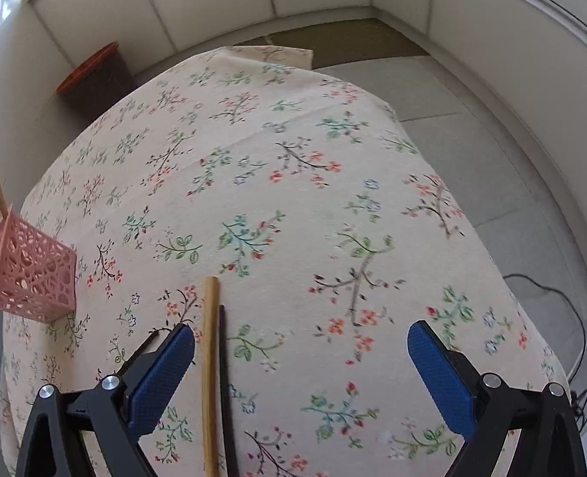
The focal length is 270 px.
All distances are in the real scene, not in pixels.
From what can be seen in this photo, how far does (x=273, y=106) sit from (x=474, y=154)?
49.6 cm

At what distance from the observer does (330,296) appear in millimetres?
159

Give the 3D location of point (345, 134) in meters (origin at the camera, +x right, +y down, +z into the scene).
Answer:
(0.043, -0.089, 0.211)

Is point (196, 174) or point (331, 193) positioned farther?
point (196, 174)

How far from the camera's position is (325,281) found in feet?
0.536

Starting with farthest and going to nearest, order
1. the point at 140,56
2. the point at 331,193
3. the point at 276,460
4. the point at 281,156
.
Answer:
1. the point at 140,56
2. the point at 281,156
3. the point at 331,193
4. the point at 276,460

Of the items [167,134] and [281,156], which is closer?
[281,156]

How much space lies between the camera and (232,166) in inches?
8.53

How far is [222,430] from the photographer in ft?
0.438

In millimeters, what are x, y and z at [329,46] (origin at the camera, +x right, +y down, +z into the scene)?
(120, -680, 752)

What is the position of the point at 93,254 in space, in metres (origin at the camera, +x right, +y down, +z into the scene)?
(-0.202, 0.013, 0.212)

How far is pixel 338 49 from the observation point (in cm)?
73.4

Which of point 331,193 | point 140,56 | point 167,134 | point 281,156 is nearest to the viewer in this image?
point 331,193

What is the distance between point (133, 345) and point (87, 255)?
4.73 inches

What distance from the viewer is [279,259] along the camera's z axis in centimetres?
17.4

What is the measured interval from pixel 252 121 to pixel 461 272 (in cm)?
22.1

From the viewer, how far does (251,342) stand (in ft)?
0.510

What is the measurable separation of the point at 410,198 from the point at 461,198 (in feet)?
1.223

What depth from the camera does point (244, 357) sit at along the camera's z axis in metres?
0.152

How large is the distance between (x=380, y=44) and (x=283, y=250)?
0.944m

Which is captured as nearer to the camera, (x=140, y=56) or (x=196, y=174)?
(x=196, y=174)

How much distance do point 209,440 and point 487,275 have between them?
8.42 inches

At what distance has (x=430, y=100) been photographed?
572 mm
